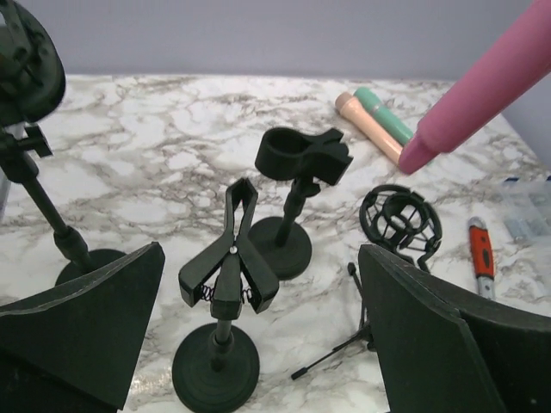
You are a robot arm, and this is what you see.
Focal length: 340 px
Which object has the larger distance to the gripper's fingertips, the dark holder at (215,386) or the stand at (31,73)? The dark holder.
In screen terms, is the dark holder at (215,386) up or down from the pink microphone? Down.
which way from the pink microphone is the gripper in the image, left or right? Left.
